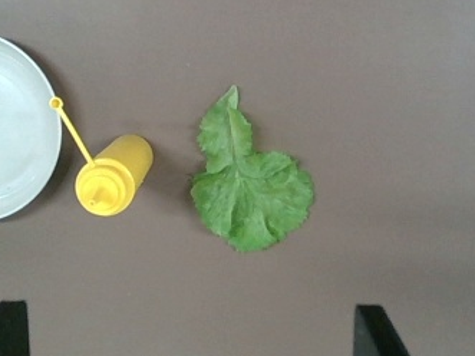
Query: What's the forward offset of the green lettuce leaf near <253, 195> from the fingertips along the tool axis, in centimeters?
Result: 39.6
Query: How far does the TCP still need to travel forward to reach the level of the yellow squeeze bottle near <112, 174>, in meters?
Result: 0.265
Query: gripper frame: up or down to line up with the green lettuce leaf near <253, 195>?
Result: down
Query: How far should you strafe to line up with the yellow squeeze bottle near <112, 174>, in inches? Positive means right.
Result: -3.1
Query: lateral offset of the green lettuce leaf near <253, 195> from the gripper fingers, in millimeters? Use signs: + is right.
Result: 35
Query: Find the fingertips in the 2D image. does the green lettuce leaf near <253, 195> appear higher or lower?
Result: higher
